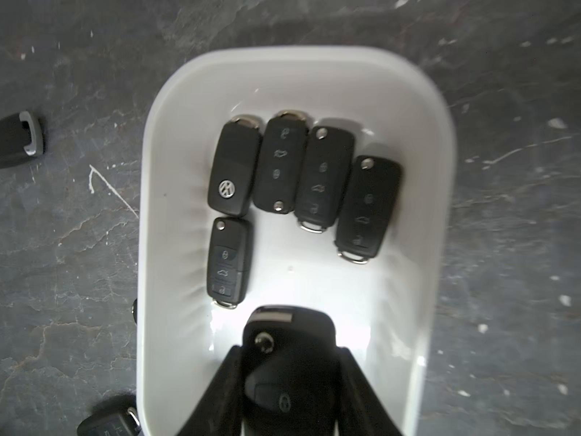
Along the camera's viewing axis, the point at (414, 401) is 0.12 meters out.
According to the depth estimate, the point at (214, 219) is 0.20 meters from the camera.
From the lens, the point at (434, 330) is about 0.18 meters away.
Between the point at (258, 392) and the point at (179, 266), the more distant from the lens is the point at (179, 266).
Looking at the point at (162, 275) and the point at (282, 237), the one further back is the point at (282, 237).
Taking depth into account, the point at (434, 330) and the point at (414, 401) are 0.07 meters apart.
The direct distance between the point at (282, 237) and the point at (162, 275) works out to 0.09 meters.
